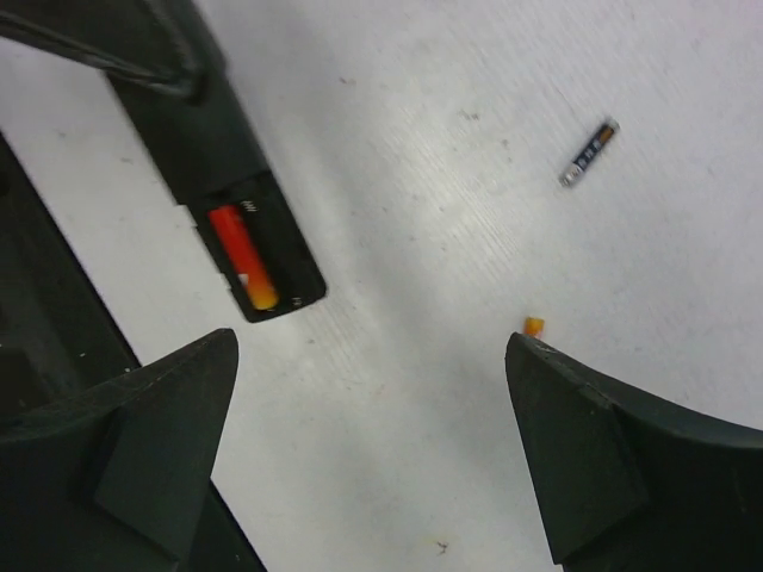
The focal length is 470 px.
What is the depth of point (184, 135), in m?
0.160
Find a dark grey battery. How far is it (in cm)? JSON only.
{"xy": [587, 155], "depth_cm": 26.3}
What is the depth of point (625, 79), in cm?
26.9
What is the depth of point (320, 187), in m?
0.293
